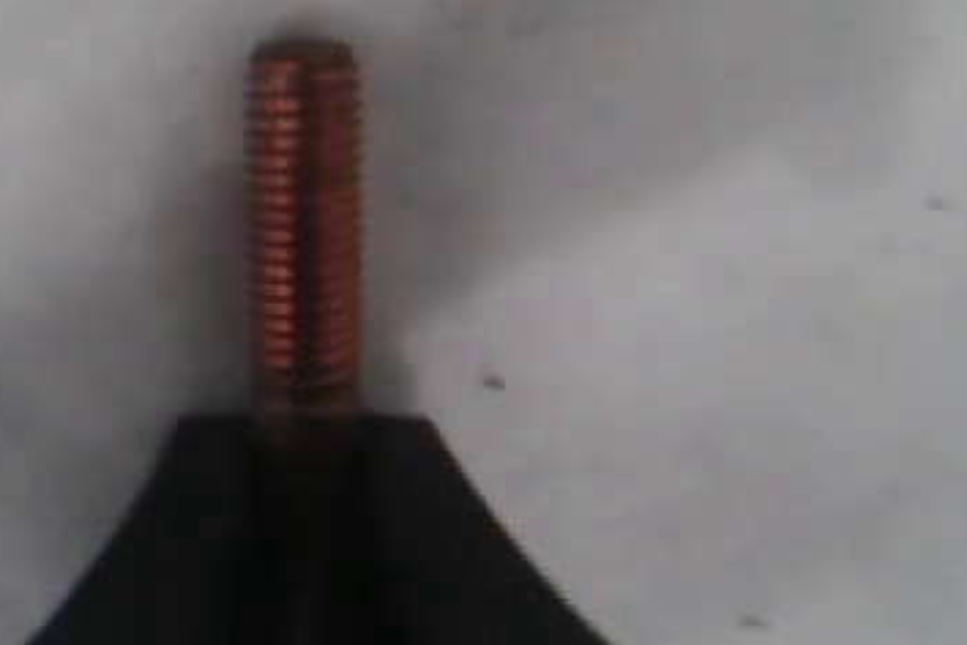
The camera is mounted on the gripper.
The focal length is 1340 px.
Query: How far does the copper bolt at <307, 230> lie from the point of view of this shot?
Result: approx. 11.1cm
